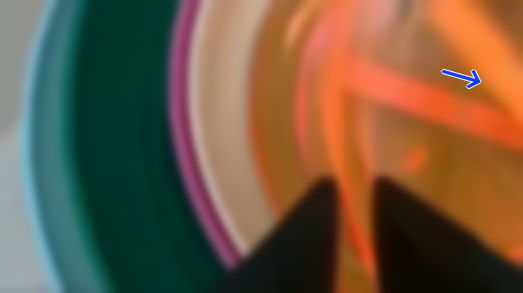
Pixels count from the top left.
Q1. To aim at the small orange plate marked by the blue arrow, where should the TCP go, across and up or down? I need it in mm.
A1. right by 52 mm; up by 6 mm

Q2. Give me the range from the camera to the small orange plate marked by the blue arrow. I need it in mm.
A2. ~175 mm

